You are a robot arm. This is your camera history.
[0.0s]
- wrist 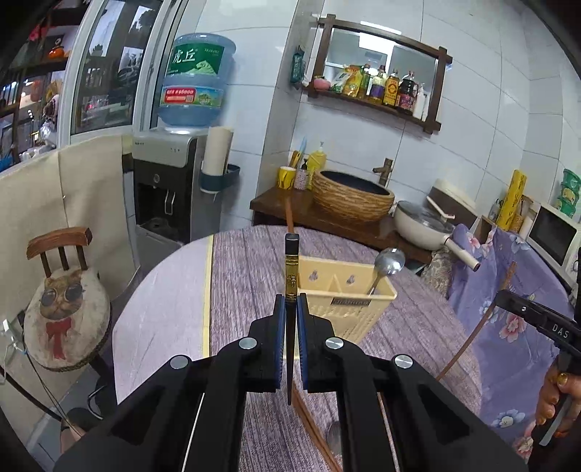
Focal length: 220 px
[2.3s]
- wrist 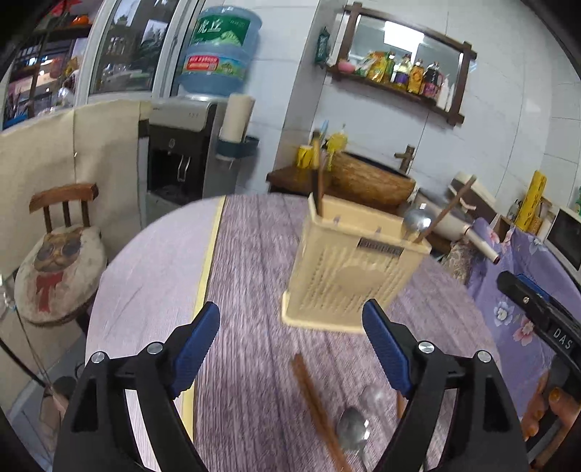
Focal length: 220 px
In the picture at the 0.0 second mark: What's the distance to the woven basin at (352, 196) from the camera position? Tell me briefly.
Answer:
The depth is 80.6 centimetres.
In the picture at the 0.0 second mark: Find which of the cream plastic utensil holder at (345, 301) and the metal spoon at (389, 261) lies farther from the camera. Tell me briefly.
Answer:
The metal spoon lies farther out.
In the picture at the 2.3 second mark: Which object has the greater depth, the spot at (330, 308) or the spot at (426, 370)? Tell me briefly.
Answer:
The spot at (330, 308) is the more distant one.
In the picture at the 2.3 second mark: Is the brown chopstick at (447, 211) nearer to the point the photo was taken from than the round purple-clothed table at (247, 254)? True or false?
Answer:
True.
